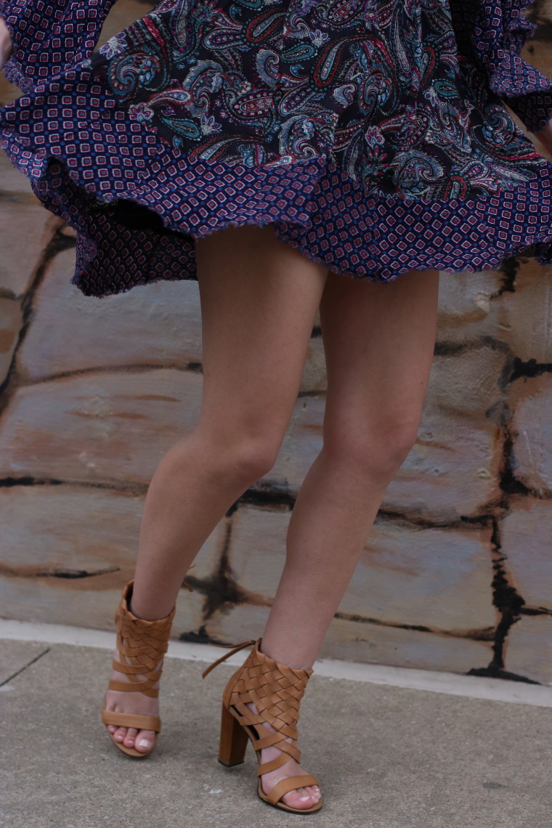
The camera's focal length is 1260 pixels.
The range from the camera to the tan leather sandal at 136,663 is 1.9 metres.
